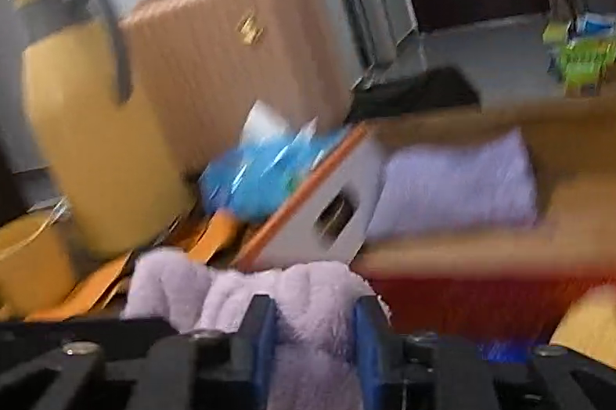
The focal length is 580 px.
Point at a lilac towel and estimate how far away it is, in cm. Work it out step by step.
Pixel: (432, 188)
Edge pixels: (381, 191), (533, 177)
Apparent size = √((533 − 381)² + (191 − 177)²) = 153 px
Actual size ≈ 12.5 cm
Depth = focal length × actual size / apparent size = 580 × 12.5 / 153 = 47.4 cm
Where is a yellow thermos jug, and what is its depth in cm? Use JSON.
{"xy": [88, 111], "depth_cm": 56.4}
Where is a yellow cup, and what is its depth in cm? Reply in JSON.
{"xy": [23, 266], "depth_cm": 51.7}
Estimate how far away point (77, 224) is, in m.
0.618
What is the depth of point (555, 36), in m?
3.046
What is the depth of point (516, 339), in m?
0.299
